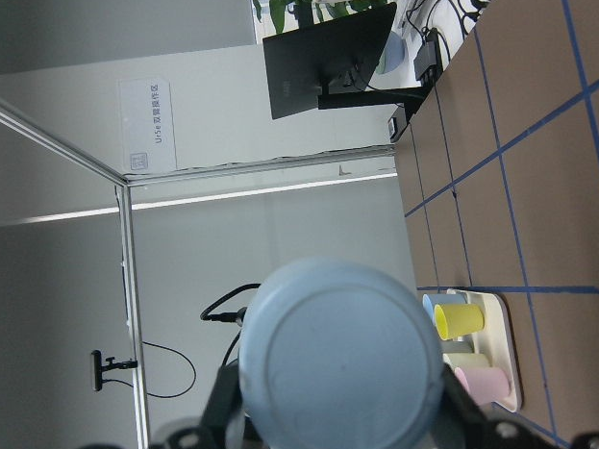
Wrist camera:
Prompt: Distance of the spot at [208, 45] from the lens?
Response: The estimated depth of the spot at [208, 45] from the camera is 2.78 metres.

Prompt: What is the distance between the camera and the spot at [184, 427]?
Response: The spot at [184, 427] is at a depth of 0.12 metres.

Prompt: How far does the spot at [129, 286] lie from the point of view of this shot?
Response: In this image, the depth of the spot at [129, 286] is roughly 1.39 metres.

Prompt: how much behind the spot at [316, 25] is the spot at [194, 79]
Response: The distance from the camera to the spot at [194, 79] exceeds that to the spot at [316, 25] by 1.74 metres.

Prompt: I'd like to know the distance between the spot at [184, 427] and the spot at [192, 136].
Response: In the real scene, the spot at [184, 427] and the spot at [192, 136] are separated by 2.73 metres, point to point.

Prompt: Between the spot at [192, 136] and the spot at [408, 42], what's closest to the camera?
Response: In the comparison between the spot at [192, 136] and the spot at [408, 42], the closer to the camera is the spot at [408, 42].

